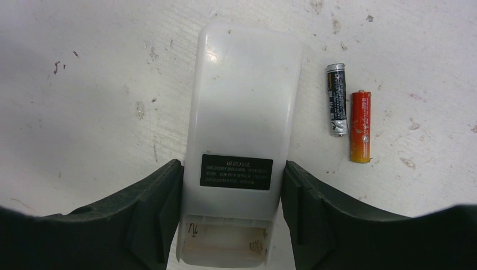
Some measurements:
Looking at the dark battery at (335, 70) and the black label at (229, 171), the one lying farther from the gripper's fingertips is the dark battery.
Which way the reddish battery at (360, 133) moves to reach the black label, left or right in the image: left.
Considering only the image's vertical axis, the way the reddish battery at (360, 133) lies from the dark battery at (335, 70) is down.
